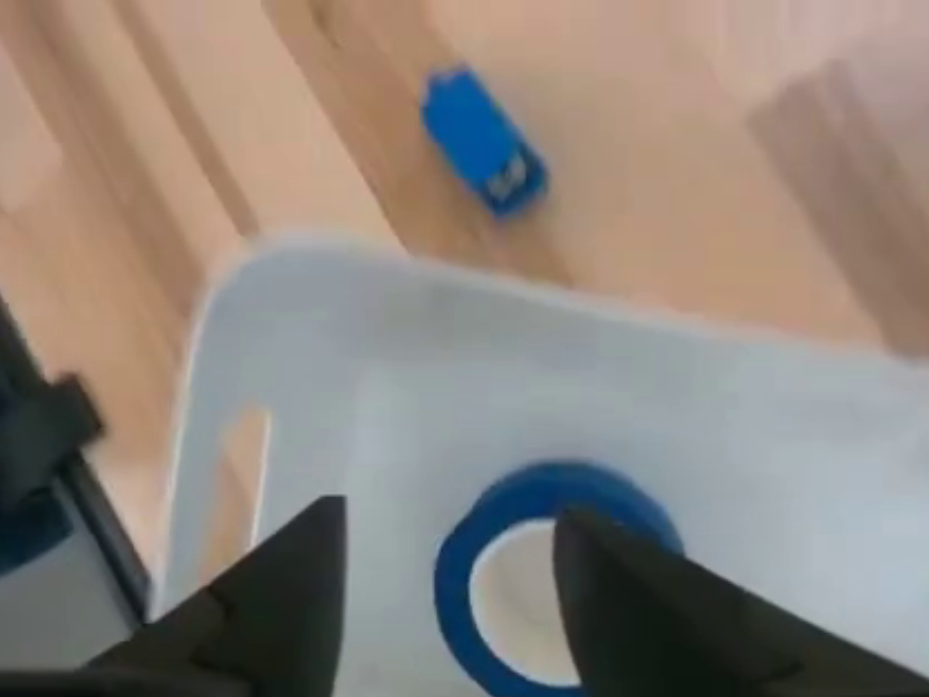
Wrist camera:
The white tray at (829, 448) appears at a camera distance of 17.8 cm.
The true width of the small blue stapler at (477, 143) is 1.9 cm.
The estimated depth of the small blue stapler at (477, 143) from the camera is 17.8 cm.
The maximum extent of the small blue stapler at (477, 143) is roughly 4.1 cm.
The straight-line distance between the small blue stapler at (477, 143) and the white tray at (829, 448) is 11.5 cm.
